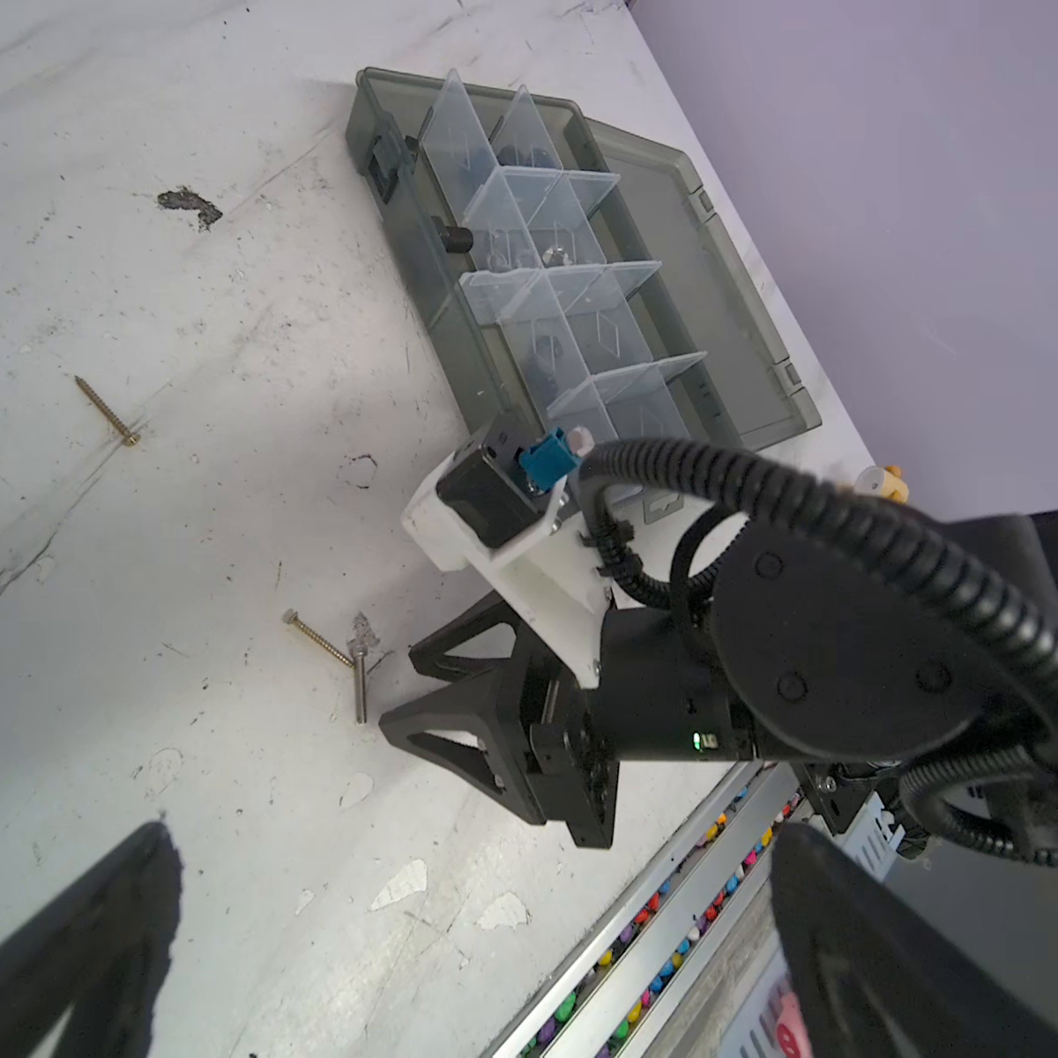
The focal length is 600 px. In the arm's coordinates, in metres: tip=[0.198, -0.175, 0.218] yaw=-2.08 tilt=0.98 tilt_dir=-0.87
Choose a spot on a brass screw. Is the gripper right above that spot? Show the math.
Brass screw: pixel (130, 438)
Spot straight below the gripper: (257, 833)
Offset right in the image: about -0.081 m
Offset up in the image: about 0.159 m
Image right, in the arm's axes = (cos(yaw), sin(yaw)) = (cos(-2.08), sin(-2.08)) = (-0.487, -0.873)
Image up, in the arm's axes = (-sin(yaw), cos(yaw)) = (0.873, -0.487)
Move = offset right * image right + offset up * image up = -0.081 * (-0.487, -0.873) + 0.159 * (0.873, -0.487) = (0.178, -0.007) m
Goal = tip + move = (0.198, -0.175) + (0.178, -0.007) = (0.376, -0.182) m
Length of the move = sqrt(0.178^2 + (-0.007)^2) = 0.178 m
Lined up (within 0.02 m)? 0.178 >= 0.02, so no
